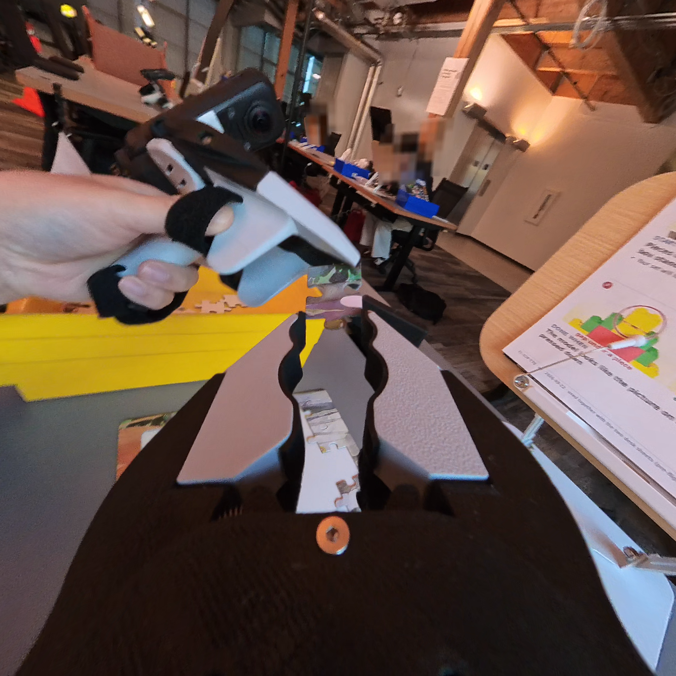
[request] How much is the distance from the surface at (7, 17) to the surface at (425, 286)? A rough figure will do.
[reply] 311cm
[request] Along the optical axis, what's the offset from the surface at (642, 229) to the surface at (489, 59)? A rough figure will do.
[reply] 446cm
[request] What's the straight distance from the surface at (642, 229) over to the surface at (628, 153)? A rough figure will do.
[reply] 730cm
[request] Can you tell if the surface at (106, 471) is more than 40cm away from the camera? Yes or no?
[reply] no
